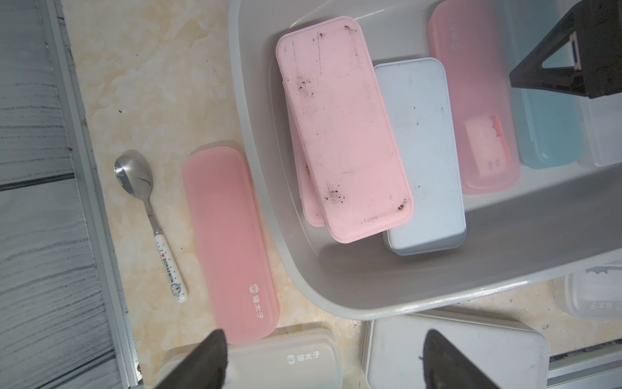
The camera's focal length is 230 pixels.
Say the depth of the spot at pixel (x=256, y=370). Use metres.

0.271 m

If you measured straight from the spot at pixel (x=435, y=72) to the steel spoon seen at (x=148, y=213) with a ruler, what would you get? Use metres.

0.361 m

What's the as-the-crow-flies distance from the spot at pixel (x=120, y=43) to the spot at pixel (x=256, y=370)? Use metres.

0.407 m

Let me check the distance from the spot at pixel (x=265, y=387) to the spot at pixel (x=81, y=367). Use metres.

0.230 m

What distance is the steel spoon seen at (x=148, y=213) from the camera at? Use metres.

0.290 m

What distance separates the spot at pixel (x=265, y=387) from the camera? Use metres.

0.271 m

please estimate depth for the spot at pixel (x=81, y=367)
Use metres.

0.289 m

